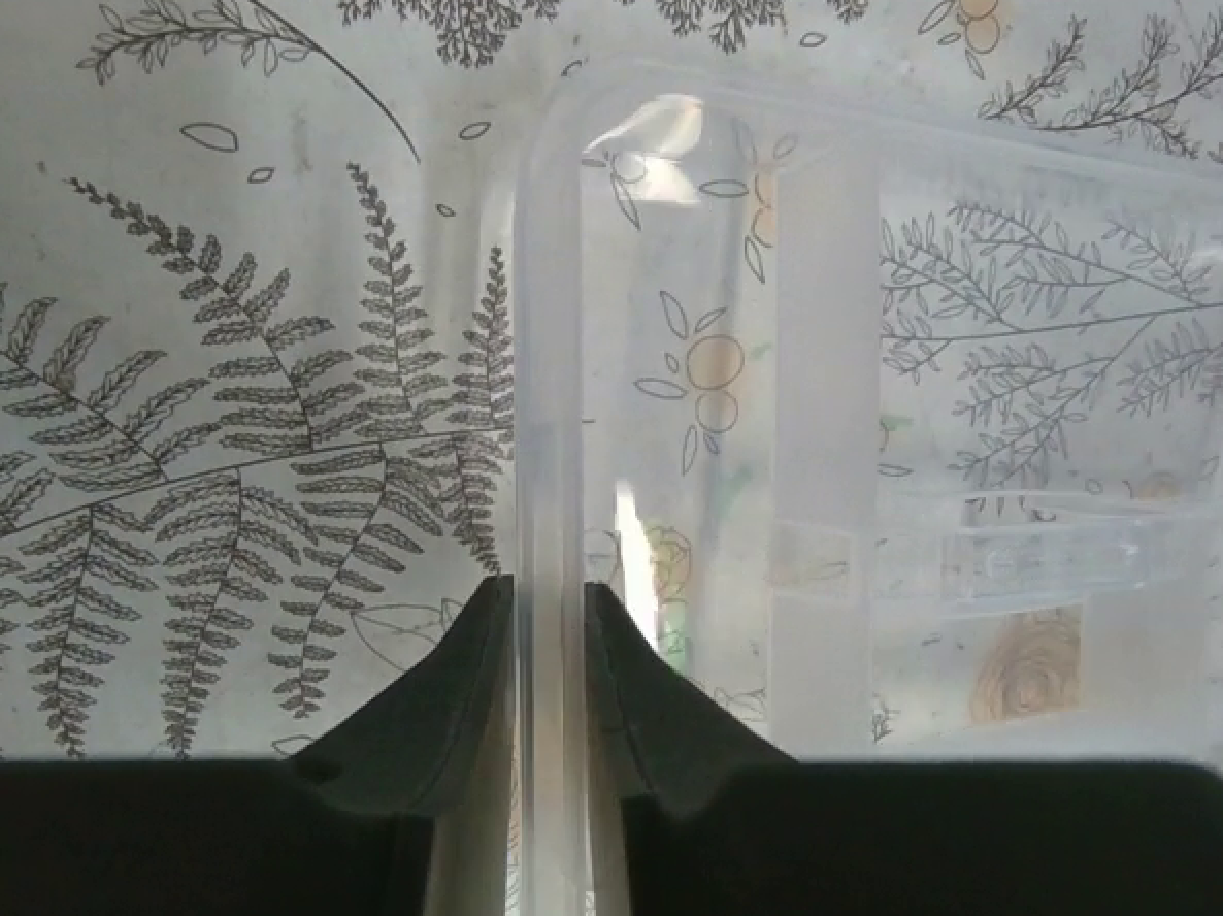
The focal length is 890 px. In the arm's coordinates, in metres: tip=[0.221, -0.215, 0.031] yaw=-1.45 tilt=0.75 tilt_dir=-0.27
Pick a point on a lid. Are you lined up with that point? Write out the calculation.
Lid: at (947, 461)
Spot straight below the gripper: (515, 567)
Error right in the image ≈ 0.105 m
Error up in the image ≈ 0.015 m
Image right, in the arm's axes = (cos(yaw), sin(yaw)) = (cos(-1.45), sin(-1.45)) = (0.121, -0.993)
Image up, in the arm's axes = (-sin(yaw), cos(yaw)) = (0.993, 0.121)
Move = error right × image right + error up × image up = 0.105 × (0.121, -0.993) + 0.015 × (0.993, 0.121) = (0.028, -0.102) m
New position = tip + move = (0.221, -0.215) + (0.028, -0.102) = (0.249, -0.317) m
Length of the move = √(0.028² + (-0.102)²) = 0.106 m
Lined up (within 0.02 m)? 0.106 ≥ 0.02, so no
